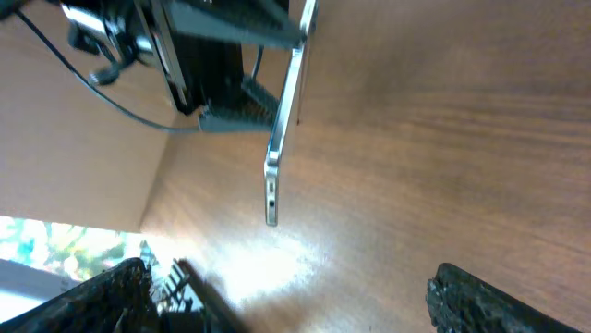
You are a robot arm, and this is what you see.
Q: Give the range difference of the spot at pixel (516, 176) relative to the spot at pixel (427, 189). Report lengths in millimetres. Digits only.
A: -50
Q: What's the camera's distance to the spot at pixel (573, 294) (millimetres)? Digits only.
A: 192
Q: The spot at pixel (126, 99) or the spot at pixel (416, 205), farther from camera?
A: spot at pixel (126, 99)
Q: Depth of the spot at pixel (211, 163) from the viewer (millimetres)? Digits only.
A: 638
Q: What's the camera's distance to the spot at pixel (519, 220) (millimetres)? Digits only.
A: 222
